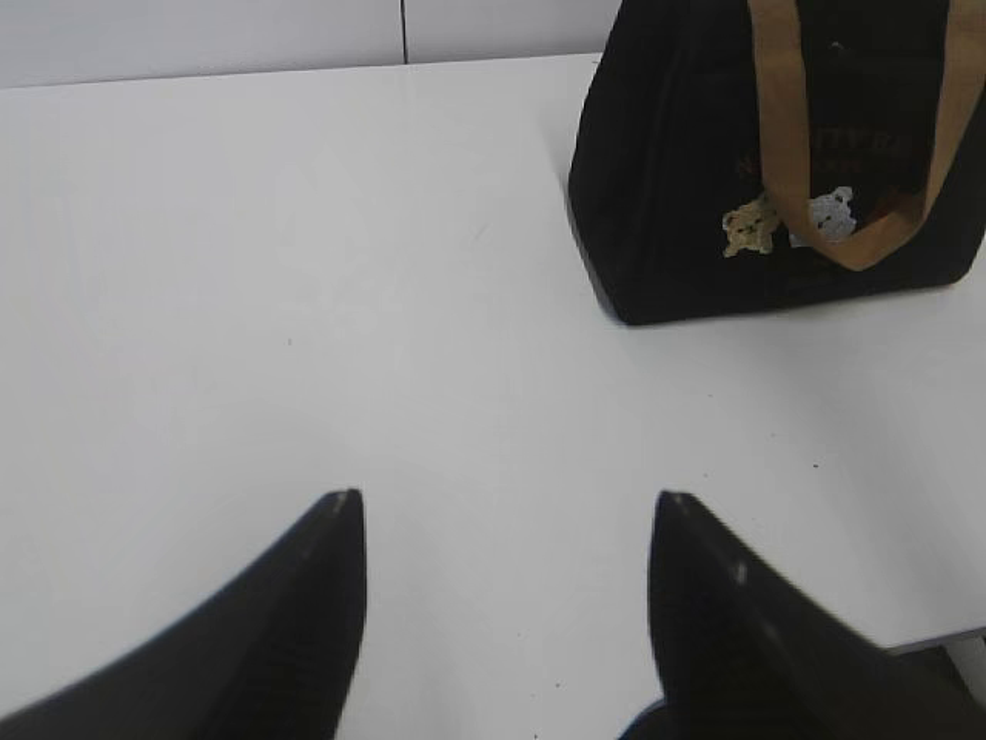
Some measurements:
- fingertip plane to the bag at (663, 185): 31 cm
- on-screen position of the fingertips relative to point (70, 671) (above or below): above
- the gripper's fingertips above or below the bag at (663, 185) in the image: below
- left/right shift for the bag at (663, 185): 8 cm right
